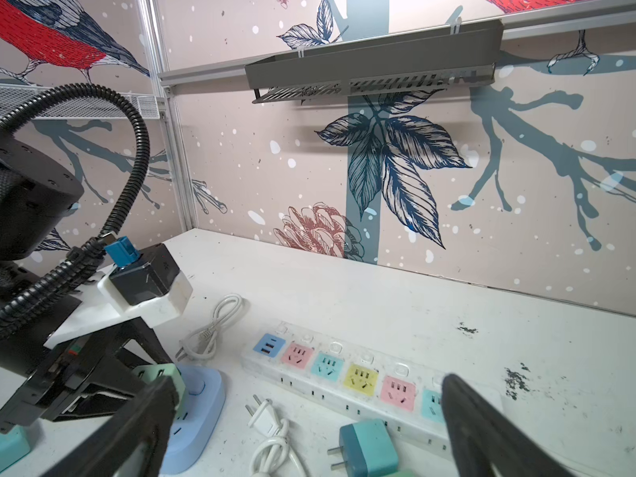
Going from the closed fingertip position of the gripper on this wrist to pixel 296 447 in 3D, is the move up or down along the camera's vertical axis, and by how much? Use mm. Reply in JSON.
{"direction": "down", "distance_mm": 154}

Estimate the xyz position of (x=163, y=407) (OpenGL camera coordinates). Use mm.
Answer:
(-51, -52, -86)

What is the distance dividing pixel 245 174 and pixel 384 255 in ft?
1.442

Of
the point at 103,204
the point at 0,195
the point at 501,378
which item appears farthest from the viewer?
the point at 103,204

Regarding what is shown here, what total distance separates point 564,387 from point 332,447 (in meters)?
0.295

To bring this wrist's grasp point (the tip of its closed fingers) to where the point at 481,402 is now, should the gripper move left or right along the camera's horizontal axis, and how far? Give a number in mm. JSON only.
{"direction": "right", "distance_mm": 51}

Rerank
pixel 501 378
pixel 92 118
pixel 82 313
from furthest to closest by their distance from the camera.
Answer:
pixel 92 118 → pixel 501 378 → pixel 82 313

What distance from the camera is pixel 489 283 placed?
57.4cm

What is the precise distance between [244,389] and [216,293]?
0.233 m

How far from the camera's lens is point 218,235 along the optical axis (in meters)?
0.795

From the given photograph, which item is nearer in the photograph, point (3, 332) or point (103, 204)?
point (3, 332)

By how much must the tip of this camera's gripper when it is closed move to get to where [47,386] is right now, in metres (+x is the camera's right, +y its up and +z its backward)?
(-0.170, -0.041, -0.072)

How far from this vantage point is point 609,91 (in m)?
0.416

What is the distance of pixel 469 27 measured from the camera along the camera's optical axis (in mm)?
415

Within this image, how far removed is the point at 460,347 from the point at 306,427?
24.7 cm

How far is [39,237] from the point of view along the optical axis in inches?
7.27

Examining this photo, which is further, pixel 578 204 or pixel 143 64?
pixel 143 64

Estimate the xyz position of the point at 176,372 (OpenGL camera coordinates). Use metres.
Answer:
(-0.134, -0.118, -0.249)

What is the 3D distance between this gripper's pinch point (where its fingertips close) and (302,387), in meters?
0.255

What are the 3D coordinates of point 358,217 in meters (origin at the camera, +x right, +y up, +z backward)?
(0.098, 0.048, -0.658)

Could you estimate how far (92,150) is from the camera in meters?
0.637

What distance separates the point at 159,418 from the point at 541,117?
61.7 centimetres

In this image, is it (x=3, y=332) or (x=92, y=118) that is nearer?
(x=3, y=332)

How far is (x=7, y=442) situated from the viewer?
258 mm

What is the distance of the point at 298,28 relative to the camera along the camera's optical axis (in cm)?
57.7

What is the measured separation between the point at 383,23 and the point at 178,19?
1.784 feet

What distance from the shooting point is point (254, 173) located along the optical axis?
0.749 metres
